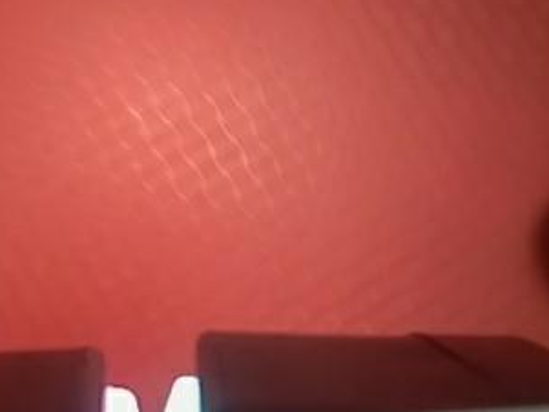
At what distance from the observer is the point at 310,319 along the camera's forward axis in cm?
21.4

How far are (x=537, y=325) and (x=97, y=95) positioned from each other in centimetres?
17.6

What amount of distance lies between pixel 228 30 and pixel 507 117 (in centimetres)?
10.7

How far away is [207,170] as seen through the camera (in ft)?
0.682

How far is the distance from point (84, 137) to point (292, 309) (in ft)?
0.301

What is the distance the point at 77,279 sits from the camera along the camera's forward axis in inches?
7.70

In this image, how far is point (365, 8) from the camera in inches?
8.79

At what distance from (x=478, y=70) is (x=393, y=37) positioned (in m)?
0.034

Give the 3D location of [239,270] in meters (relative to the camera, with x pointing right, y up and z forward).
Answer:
(-0.011, -0.022, 0.209)

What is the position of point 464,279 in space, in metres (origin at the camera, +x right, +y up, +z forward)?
(0.066, -0.026, 0.231)

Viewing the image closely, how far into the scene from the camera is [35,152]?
0.633 feet

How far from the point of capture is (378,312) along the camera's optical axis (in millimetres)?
221

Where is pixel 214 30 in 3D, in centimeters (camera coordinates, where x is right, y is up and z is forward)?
(-2.0, 6.1, 20.9)

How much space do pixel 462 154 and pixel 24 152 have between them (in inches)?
6.09

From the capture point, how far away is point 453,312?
0.229 metres

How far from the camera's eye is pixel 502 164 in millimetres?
236

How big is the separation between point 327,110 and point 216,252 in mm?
63

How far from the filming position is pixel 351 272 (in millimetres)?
219
